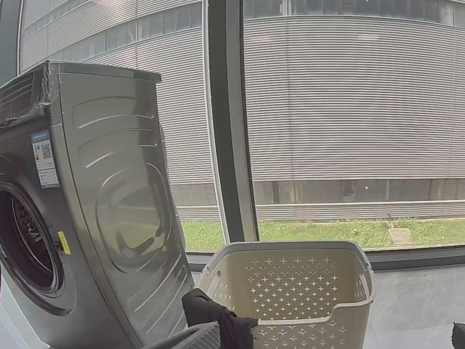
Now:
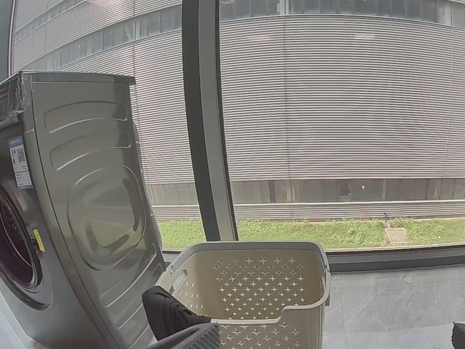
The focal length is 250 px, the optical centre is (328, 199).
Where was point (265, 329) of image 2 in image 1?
[313, 329]
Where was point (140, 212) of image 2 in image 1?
[165, 213]
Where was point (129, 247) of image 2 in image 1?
[156, 248]
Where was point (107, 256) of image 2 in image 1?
[135, 258]
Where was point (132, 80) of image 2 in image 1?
[158, 77]
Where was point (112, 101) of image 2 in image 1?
[134, 97]
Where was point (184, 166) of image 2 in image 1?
[206, 166]
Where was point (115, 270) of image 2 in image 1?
[142, 273]
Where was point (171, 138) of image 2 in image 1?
[193, 137]
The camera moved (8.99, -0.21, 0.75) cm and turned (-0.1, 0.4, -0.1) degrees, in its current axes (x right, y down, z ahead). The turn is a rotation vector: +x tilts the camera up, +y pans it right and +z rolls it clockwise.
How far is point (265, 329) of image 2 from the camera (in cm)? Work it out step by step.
In image 1: (313, 329)
Lens distortion: too large to triangulate
Depth: about 44.3 cm
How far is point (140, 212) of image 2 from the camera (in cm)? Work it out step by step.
In image 1: (165, 213)
Lens distortion: too large to triangulate
Depth: about 69.3 cm
